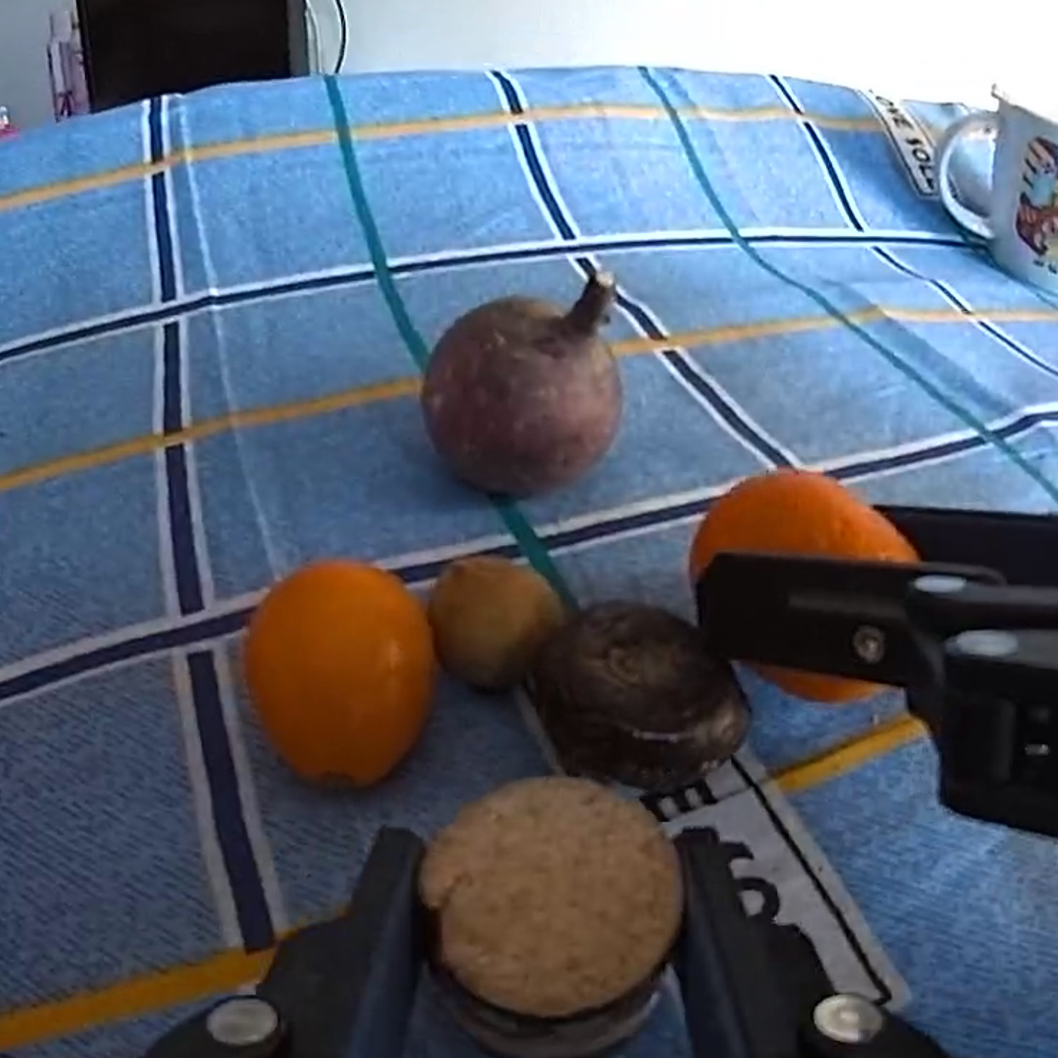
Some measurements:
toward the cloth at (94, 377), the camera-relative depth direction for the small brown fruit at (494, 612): farther
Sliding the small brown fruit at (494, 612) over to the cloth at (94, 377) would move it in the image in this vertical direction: up.
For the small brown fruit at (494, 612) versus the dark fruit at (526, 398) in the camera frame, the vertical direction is down.
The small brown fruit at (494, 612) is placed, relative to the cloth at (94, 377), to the right in this shot.
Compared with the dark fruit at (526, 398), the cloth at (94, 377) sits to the left in the photo.
